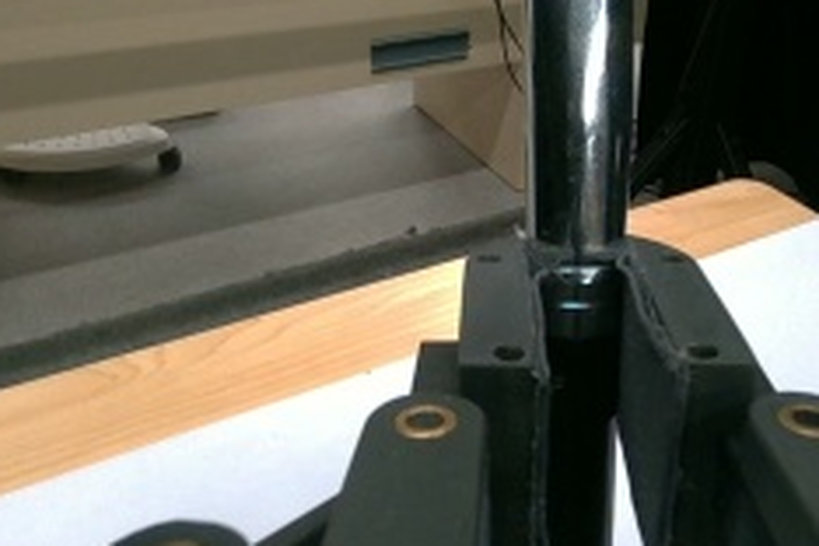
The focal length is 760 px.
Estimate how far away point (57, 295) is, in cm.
141.8
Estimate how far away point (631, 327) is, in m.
0.083
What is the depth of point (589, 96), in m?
0.080
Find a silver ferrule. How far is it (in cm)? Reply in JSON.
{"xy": [582, 75], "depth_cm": 8.0}
